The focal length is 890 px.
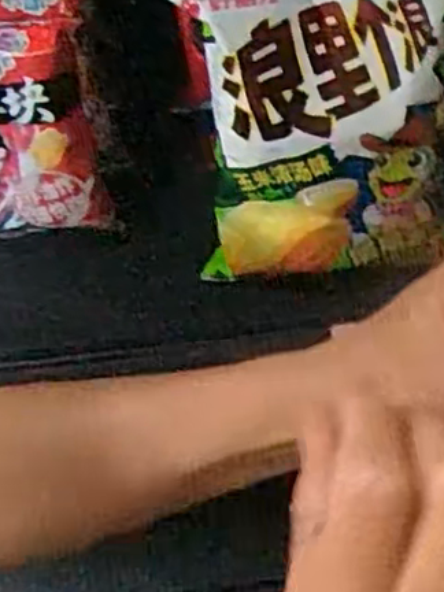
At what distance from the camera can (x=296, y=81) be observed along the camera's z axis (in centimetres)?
46.0

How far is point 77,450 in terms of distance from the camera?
1.368 feet

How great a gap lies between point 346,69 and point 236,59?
6.1 cm

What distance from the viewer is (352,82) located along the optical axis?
46.3cm

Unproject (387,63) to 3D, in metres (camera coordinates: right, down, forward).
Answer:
(0.089, -0.125, 0.464)

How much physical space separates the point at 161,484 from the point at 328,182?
185mm

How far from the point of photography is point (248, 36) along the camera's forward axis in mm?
442

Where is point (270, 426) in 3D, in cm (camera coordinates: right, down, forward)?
(2.1, 5.4, 37.6)

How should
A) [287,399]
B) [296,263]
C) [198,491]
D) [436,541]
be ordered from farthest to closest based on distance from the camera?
[296,263], [198,491], [287,399], [436,541]

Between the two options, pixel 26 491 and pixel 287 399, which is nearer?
pixel 287 399

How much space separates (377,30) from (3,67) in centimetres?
20.9

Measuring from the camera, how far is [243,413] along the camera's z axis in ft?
1.253

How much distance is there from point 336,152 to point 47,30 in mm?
175

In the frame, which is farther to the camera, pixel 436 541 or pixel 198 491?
pixel 198 491

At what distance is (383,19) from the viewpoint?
45.5 centimetres

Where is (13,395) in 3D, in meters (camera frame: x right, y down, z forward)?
(-0.100, 0.047, 0.436)

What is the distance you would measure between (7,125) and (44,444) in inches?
7.69

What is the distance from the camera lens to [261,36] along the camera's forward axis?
44.5 centimetres

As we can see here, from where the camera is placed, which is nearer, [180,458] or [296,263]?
[180,458]

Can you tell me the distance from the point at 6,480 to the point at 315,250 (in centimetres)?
21.2

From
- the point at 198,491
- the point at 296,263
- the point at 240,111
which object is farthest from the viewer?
the point at 296,263

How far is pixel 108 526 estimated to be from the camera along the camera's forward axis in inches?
16.85

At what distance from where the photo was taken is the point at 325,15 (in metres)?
0.456
